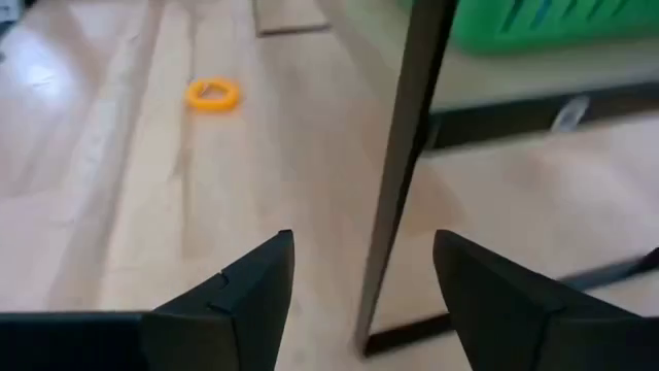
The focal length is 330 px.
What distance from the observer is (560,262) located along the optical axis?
207 millimetres

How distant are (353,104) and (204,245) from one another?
0.191 meters

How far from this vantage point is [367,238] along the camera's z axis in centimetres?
21.6

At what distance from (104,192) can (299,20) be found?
343mm

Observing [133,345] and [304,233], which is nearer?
[133,345]

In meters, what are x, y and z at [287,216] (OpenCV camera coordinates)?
(-0.030, 0.021, 0.227)

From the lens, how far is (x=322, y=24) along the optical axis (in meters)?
0.448

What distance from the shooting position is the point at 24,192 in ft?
0.774

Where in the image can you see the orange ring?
[213,95]

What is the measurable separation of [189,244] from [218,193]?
0.045 meters

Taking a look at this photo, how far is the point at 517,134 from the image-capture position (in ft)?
0.269

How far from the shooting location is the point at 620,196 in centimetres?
24.7

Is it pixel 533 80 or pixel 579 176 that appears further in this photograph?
pixel 579 176

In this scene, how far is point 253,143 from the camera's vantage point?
27.9 cm

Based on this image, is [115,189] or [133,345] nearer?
[133,345]

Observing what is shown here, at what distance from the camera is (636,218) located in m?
0.233

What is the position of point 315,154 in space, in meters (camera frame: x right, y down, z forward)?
(-0.013, -0.026, 0.271)

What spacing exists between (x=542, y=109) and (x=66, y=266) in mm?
250
